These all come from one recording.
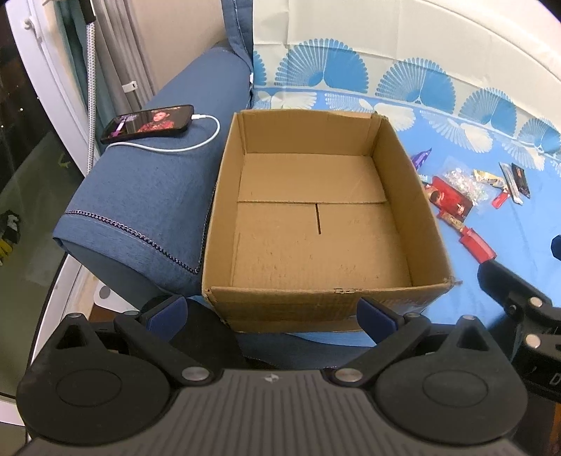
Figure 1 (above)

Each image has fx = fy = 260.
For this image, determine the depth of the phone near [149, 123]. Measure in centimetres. 36.4
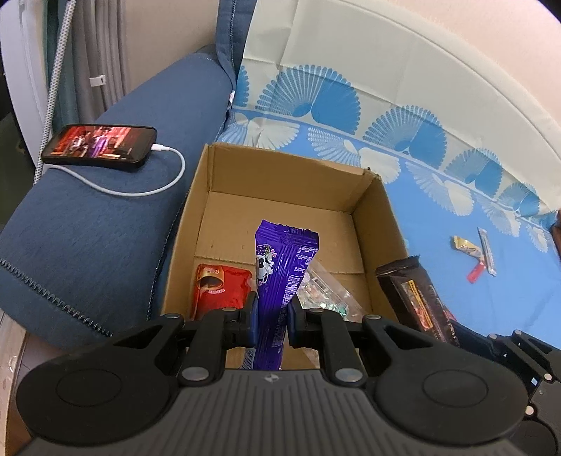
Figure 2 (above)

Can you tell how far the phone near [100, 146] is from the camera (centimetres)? 26.3
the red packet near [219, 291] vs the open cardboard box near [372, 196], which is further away open cardboard box
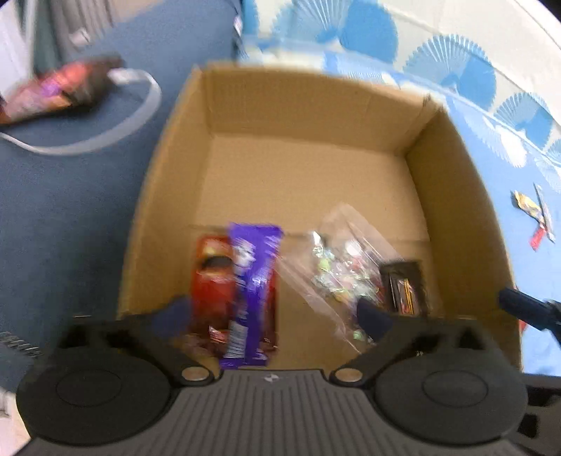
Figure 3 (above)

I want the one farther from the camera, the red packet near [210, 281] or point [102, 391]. red packet near [210, 281]
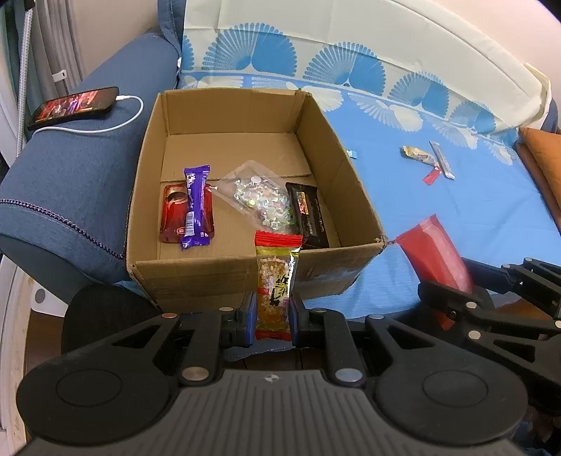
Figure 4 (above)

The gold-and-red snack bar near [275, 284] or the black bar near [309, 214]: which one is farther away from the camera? black bar
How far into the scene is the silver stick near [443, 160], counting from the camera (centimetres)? 62.5
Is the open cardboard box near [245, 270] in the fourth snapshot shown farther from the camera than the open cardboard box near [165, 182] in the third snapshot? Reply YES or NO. YES
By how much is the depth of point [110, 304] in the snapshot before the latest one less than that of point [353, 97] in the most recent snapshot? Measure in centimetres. 54.2
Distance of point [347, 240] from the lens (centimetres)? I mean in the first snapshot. 40.1
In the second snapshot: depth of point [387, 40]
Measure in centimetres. 47.3
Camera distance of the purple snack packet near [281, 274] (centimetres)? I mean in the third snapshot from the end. 13.8
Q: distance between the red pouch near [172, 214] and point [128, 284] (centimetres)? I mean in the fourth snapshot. 12.3
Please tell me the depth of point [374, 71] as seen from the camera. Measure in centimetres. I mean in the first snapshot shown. 61.1
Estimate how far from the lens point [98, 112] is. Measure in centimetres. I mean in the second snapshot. 62.0
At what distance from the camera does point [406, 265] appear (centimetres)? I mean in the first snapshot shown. 36.7
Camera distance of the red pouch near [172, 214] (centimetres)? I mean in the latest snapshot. 36.7
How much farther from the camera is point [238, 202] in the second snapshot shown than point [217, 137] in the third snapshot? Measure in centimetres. 13.7
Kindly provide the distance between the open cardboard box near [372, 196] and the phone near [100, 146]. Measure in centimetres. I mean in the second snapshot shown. 42.0
